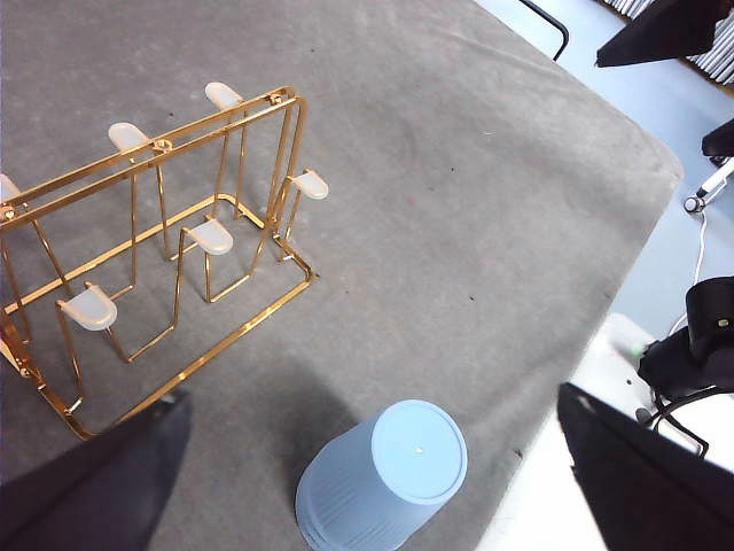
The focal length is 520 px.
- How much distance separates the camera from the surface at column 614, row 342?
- The surface at column 614, row 342 sits about 579 millimetres away.
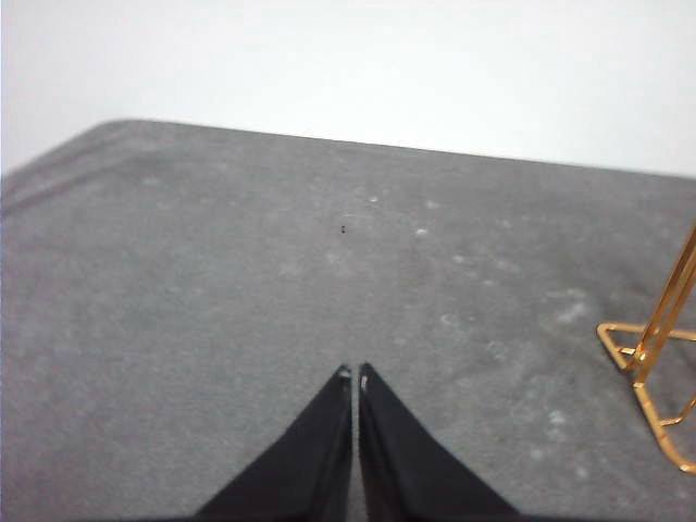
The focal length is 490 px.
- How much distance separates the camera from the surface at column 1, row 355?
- The surface at column 1, row 355 sits about 295 millimetres away.
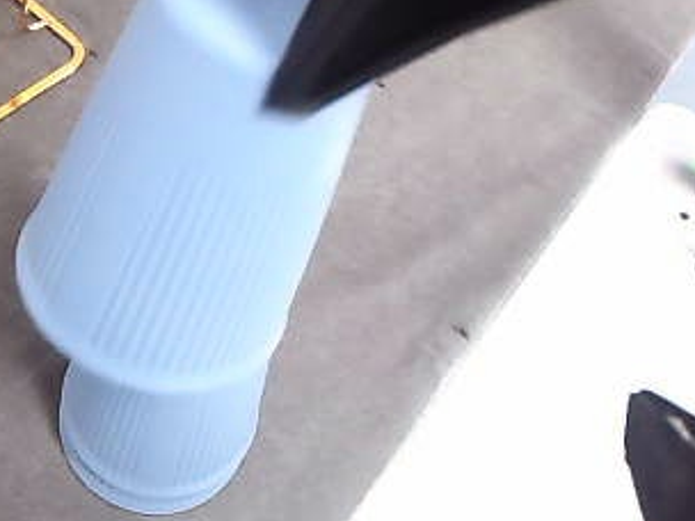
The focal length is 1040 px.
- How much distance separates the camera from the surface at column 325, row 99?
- The surface at column 325, row 99 sits about 239 millimetres away.
